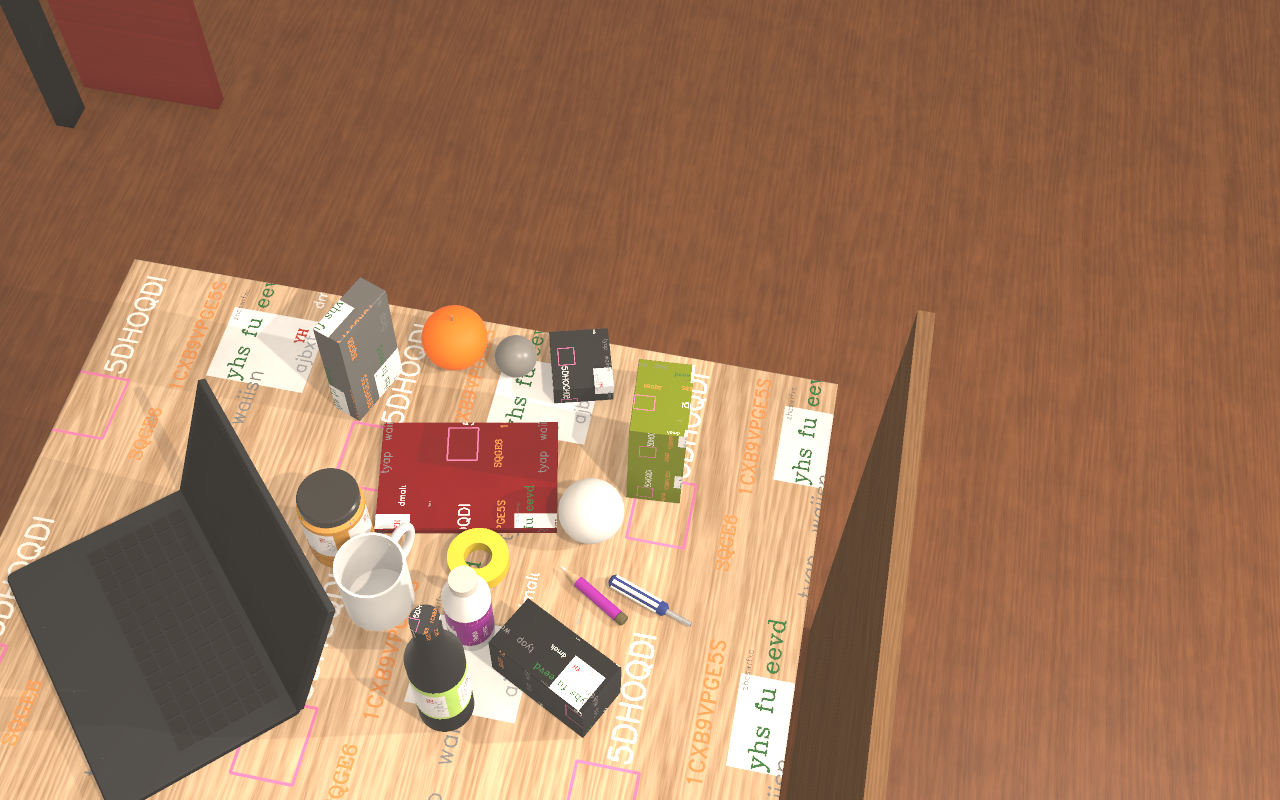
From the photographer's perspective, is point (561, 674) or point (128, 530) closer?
point (561, 674)

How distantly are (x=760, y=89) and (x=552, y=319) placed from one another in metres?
0.752

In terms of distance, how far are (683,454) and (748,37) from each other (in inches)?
71.89

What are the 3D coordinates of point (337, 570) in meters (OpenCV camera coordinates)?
(-0.323, 0.182, 1.508)

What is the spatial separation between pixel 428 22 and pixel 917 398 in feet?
6.440

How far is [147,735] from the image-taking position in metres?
1.474

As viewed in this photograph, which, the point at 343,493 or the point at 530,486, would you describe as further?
the point at 530,486

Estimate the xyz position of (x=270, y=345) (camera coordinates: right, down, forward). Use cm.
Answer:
(-45.7, -6.7, 174.9)

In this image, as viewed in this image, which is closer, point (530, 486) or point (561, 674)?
point (561, 674)

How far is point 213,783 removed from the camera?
4.795ft

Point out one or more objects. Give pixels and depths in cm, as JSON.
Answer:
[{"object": "ball", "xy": [515, 356], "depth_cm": 169.4}, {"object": "book", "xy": [468, 477], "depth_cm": 164.7}]

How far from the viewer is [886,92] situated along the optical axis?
3070mm

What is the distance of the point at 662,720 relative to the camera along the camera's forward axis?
151.1 cm

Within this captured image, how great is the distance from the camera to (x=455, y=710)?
1.454 metres

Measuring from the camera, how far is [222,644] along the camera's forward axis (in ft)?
5.013

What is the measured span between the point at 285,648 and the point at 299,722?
0.086 metres

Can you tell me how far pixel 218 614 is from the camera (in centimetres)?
154.7

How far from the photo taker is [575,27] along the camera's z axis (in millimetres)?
3147
